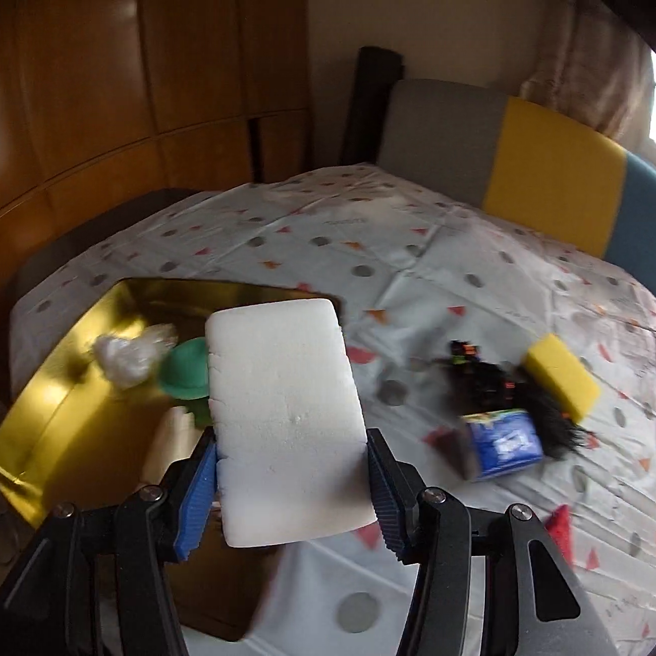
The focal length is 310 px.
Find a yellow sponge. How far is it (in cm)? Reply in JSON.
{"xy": [550, 363], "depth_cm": 24.5}
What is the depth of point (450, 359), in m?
0.286
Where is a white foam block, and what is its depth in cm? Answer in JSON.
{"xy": [283, 395], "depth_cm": 11.0}
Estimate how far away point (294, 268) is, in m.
0.407
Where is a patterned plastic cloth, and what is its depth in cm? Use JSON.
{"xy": [424, 272], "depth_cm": 39.8}
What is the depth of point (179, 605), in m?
0.150
